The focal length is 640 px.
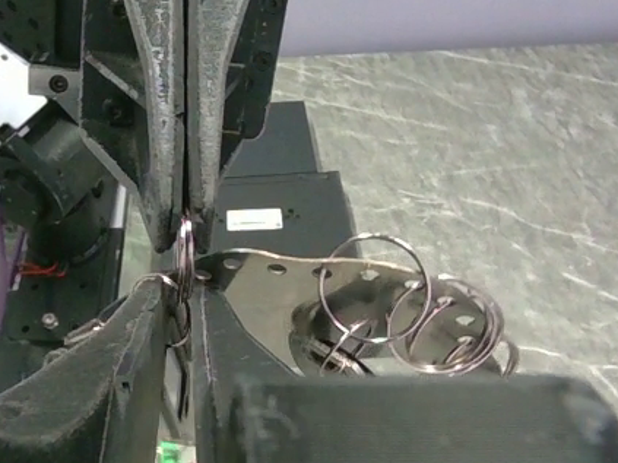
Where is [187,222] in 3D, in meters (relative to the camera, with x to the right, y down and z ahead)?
(-0.026, -0.002, 0.135)

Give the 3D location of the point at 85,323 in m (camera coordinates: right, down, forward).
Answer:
(-0.175, 0.072, 0.478)

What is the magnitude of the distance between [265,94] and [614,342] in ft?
1.354

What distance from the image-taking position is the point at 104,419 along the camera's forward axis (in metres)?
0.064

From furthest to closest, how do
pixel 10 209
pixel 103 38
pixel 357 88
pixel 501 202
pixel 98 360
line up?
pixel 357 88 → pixel 501 202 → pixel 10 209 → pixel 103 38 → pixel 98 360

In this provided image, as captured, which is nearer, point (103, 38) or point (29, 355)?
point (103, 38)

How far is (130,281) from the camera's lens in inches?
20.55

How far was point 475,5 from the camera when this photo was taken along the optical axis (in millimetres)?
742

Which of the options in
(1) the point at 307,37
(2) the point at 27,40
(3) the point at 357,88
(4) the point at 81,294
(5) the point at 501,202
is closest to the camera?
(2) the point at 27,40

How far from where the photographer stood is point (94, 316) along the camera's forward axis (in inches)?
19.09

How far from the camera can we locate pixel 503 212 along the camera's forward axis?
595 millimetres

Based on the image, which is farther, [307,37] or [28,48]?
[307,37]

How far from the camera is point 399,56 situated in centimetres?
73.6

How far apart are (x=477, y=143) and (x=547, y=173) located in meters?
0.068

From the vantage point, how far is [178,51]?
0.469 feet

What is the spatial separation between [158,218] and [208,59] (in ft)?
0.131

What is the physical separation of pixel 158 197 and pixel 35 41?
0.200 m

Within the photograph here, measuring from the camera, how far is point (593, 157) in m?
0.647

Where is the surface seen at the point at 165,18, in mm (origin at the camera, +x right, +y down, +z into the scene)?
(-34, -50, 144)

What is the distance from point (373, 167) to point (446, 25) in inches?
9.51

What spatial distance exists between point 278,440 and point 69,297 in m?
0.501

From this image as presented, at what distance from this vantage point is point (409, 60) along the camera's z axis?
2.400ft

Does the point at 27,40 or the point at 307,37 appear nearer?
the point at 27,40
